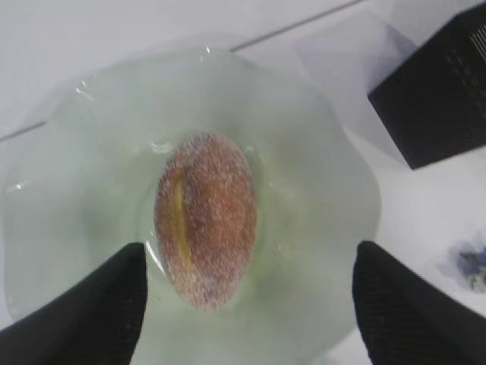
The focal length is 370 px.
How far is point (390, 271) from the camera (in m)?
0.10
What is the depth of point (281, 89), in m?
0.24
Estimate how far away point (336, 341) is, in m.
0.26
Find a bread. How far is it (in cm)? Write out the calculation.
Pixel: (205, 201)
Edges: (205, 133), (205, 309)
Span in the image = 309 − 133 = 176 px
True span ≈ 10.7 cm
Depth = focal length × true span / span in the image = 370 × 10.7 / 176 = 22.5 cm
